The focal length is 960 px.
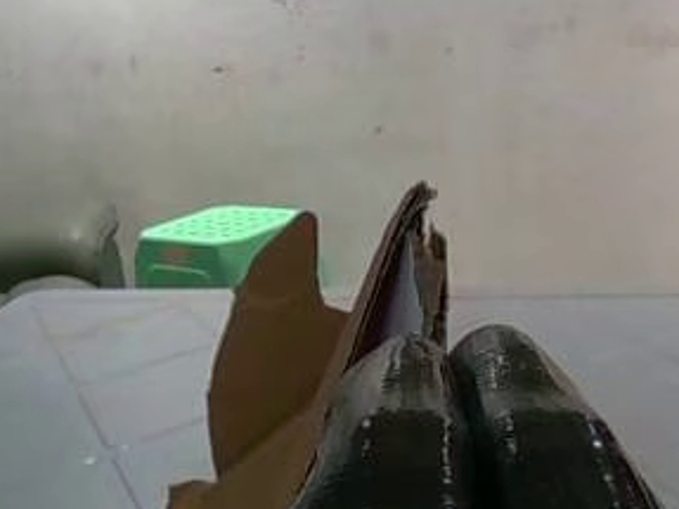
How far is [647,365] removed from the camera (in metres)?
0.584

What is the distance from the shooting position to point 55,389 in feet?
2.092

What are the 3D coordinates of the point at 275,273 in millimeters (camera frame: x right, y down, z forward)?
(-15, 5, 224)

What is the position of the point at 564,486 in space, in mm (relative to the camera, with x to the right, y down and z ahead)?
(16, 16, 66)

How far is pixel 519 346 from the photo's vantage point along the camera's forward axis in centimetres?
8.9

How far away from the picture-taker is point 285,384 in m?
0.221

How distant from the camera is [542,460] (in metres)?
0.069

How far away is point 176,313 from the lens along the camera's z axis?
77.0cm

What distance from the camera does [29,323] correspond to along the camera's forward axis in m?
0.777

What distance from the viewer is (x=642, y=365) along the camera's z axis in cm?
58.5

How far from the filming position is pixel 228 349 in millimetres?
226

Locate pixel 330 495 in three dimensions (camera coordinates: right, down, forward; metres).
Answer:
(-0.001, 0.017, 0.065)
